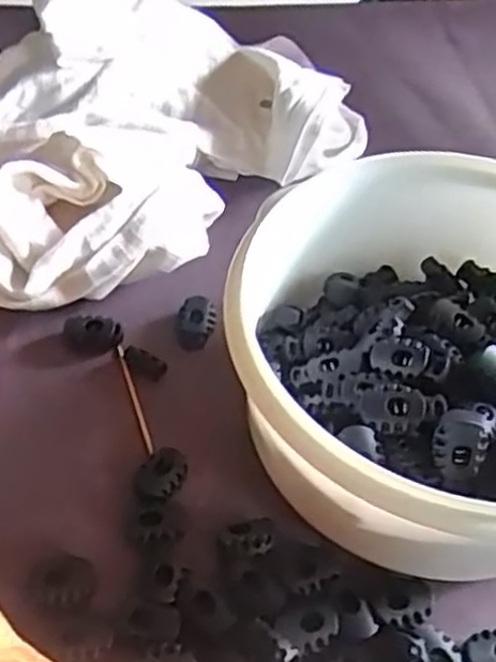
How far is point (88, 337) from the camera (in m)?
0.329
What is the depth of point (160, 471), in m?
0.287
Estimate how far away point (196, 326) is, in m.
0.334
